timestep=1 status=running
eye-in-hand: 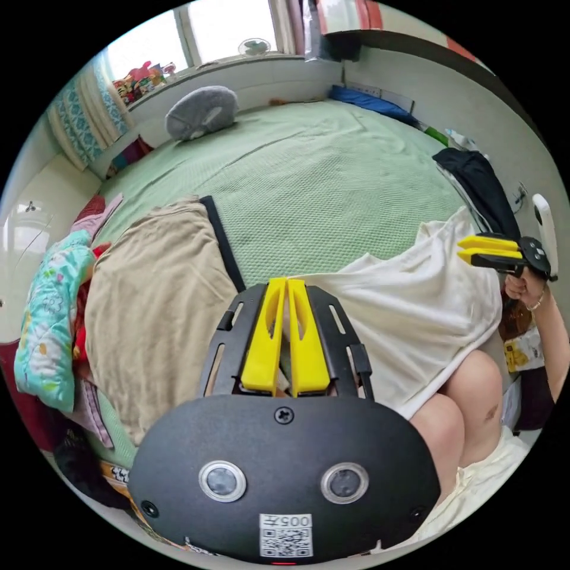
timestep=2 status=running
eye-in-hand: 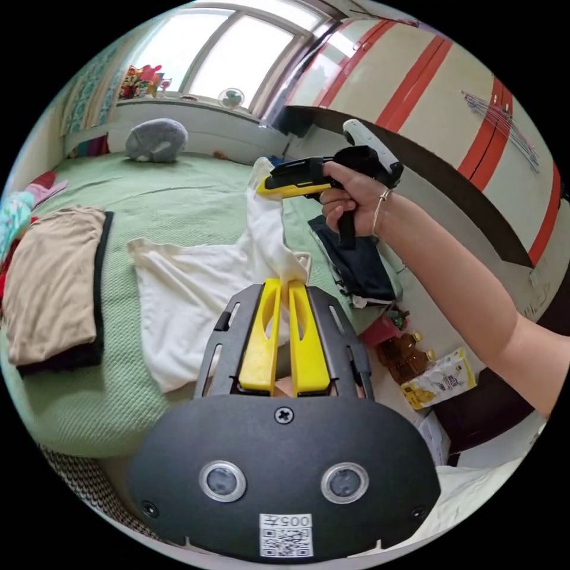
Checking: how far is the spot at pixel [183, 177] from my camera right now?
The depth is 0.704 metres.
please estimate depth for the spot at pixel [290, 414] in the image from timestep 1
About 0.048 metres.
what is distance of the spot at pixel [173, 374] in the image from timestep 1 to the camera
I'd estimate 0.174 metres.
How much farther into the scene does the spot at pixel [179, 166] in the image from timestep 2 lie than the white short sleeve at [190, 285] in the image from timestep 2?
It's 0.467 metres farther away.
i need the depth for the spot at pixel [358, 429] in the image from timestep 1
Its depth is about 0.042 metres.
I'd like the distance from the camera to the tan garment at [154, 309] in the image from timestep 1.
Looks like 0.195 metres.
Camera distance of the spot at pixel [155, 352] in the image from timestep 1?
0.175 metres or so.
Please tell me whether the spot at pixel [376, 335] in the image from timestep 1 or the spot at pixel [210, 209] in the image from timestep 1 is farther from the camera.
Farther: the spot at pixel [210, 209] in the image from timestep 1
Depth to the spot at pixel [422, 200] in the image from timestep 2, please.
It's roughly 0.893 metres from the lens.
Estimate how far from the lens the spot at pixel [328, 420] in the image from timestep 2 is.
0.045 metres, roughly.
